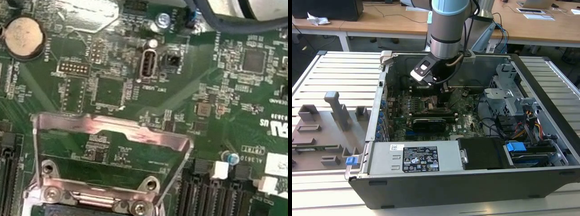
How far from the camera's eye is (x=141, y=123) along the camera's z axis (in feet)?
0.620

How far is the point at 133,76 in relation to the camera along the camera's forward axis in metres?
0.188

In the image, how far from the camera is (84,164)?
181mm

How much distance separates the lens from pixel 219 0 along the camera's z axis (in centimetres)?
21.3

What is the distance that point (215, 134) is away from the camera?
0.193 m

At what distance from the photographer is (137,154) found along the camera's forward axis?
186mm

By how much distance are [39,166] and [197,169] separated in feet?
0.265

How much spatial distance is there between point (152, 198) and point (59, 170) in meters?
0.052

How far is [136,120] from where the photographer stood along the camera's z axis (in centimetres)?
18.8

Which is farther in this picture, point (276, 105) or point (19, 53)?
point (276, 105)

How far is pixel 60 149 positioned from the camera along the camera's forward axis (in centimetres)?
18.0

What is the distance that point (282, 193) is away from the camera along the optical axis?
0.646ft

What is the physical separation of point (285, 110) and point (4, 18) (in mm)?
159

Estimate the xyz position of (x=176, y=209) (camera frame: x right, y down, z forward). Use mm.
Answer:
(17, 55, 186)

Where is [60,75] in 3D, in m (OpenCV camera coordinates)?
(-0.044, -0.017, 0.182)

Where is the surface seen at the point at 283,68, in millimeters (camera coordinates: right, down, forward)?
(74, -21, 201)

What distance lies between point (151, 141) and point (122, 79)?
0.037 metres

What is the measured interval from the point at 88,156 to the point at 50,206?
3.3cm

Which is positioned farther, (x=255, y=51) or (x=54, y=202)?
(x=255, y=51)

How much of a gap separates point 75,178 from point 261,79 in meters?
0.113

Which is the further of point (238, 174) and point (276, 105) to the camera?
point (276, 105)
